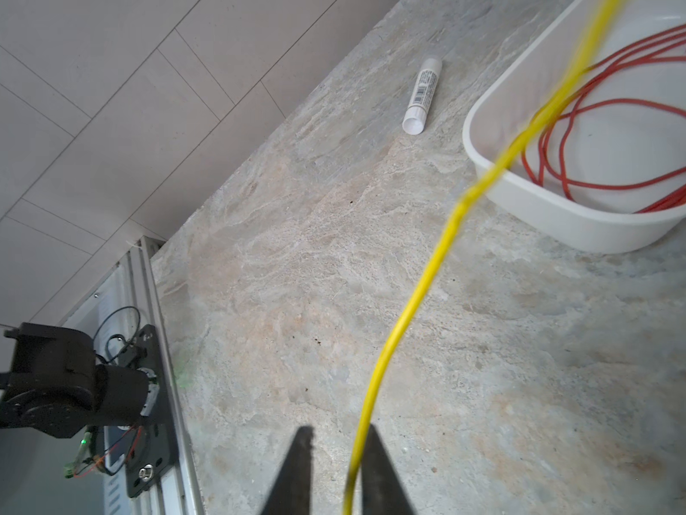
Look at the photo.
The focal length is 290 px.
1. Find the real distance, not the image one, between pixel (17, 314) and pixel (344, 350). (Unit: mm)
roughly 650 millimetres
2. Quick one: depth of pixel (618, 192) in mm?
roughly 238 millimetres
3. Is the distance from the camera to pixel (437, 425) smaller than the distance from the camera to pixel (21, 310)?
yes
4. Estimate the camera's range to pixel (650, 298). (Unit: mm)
roughly 204 millimetres
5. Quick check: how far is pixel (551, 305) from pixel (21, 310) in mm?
roughly 813 millimetres
